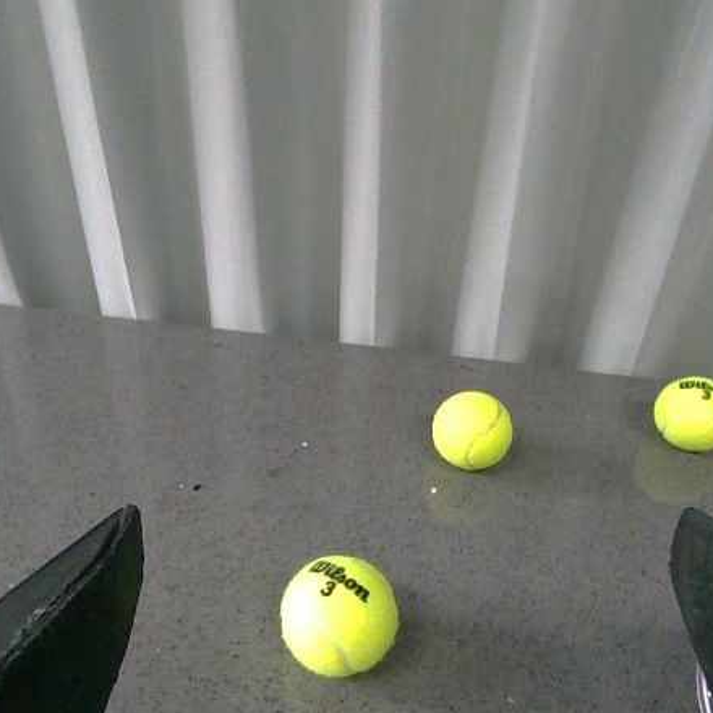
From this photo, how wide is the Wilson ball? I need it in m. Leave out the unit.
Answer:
0.067
